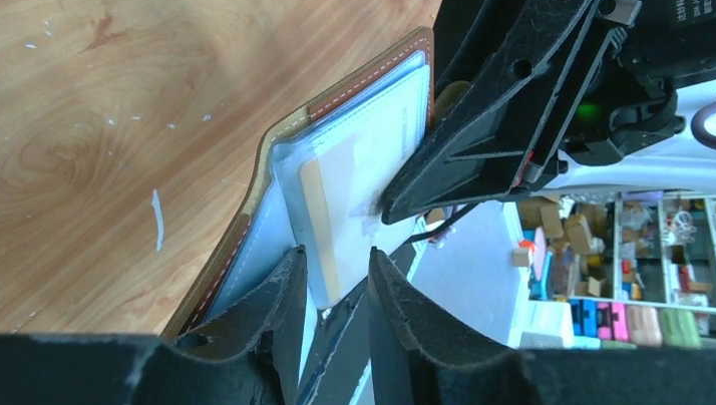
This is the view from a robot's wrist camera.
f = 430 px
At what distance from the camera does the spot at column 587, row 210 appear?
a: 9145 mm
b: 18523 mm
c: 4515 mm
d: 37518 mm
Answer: c: 4515 mm
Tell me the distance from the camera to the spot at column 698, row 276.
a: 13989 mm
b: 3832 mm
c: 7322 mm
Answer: b: 3832 mm
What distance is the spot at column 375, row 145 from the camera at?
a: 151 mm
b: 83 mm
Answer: a: 151 mm
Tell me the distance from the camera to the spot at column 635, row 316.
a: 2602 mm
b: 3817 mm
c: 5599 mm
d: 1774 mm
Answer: b: 3817 mm
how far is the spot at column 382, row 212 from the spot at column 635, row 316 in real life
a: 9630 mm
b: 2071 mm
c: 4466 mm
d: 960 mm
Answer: c: 4466 mm
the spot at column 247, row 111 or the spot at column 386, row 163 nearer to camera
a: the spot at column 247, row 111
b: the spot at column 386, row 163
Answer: b: the spot at column 386, row 163
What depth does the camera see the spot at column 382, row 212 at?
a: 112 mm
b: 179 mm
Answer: b: 179 mm
